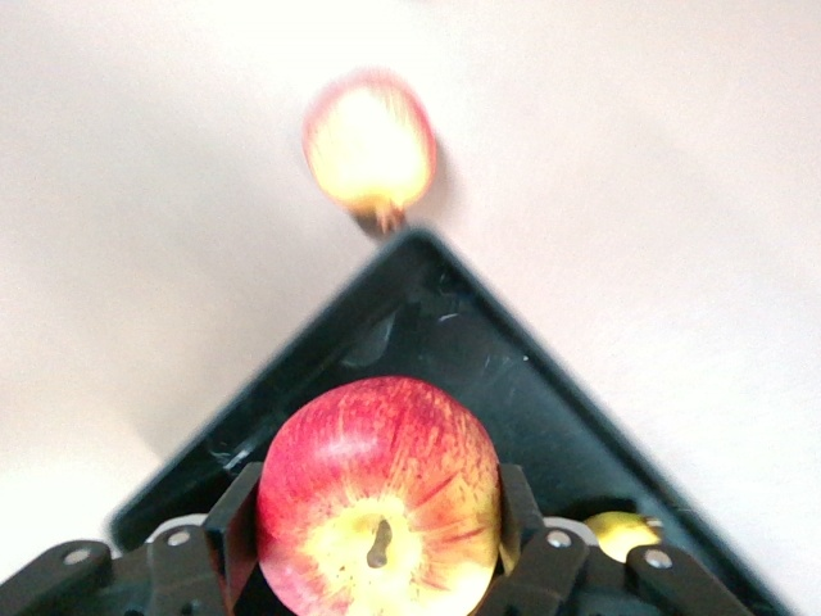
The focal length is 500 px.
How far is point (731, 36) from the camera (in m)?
0.293
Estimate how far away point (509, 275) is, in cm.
32.3
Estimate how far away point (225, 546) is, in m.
0.117
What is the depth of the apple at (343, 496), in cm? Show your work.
Real size ≈ 6.6 cm
Edge pixels: (258, 496), (499, 496)
Size in pixels = 499 − 258 = 241 px
Depth = focal length × real size ÷ size in pixels = 500 × 6.6 ÷ 241 = 13.7 cm
